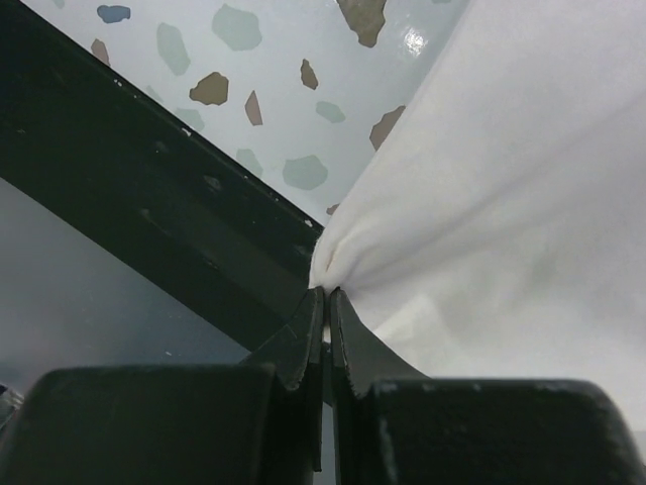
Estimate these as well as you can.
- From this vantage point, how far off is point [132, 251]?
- The range from the camera to point [132, 251] is 9.1 inches.
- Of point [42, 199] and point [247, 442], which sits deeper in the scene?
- Comparing how far point [42, 199] and point [247, 442] are from the camera, the farther is point [42, 199].
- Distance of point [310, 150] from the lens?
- The estimated depth of point [310, 150] from the camera is 6.3 inches.
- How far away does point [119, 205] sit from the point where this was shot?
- From where the picture was taken, point [119, 205] is about 8.3 inches away.
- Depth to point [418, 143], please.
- The estimated depth of point [418, 143] from the camera is 5.6 inches.
